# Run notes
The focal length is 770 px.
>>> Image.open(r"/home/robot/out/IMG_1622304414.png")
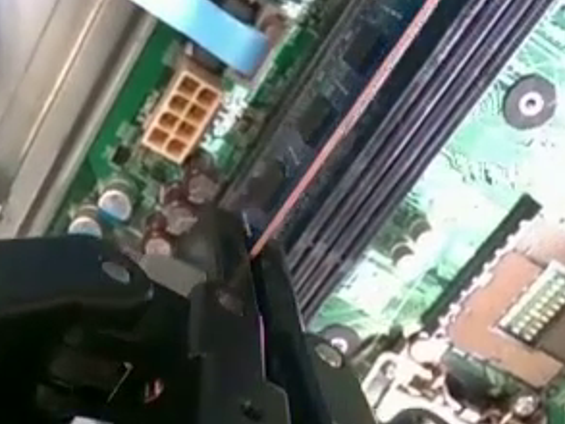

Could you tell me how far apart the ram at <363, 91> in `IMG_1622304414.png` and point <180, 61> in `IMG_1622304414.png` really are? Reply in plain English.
Looks like 3.9 cm.
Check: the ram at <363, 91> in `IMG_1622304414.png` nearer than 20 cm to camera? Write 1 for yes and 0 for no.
1
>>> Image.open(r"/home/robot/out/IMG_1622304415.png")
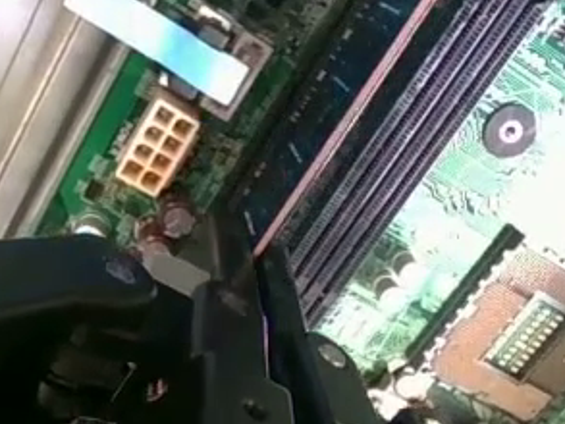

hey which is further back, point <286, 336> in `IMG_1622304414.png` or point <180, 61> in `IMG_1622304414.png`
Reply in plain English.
My answer is point <180, 61> in `IMG_1622304414.png`.
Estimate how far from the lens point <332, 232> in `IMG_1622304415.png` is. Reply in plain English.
The depth is 17.2 cm.
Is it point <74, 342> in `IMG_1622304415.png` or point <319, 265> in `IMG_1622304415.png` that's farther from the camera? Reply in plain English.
I think point <319, 265> in `IMG_1622304415.png`.
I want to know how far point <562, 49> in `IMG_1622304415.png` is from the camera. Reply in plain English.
The depth is 17.0 cm.
